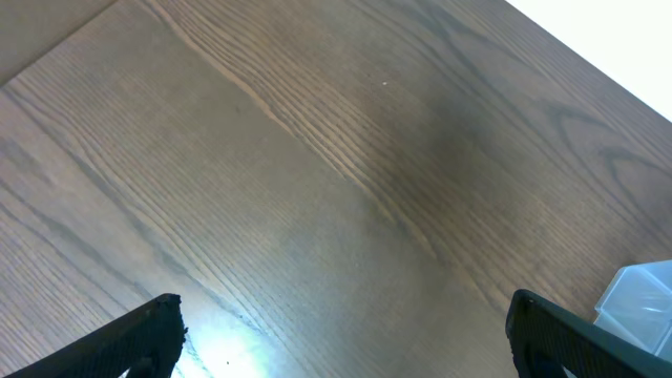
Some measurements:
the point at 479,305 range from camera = 0.375 m.
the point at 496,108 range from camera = 0.435 m.
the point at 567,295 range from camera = 0.383 m.
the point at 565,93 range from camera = 0.447 m.
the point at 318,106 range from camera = 0.420 m.
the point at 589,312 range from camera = 0.380 m.
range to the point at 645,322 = 0.376 m.
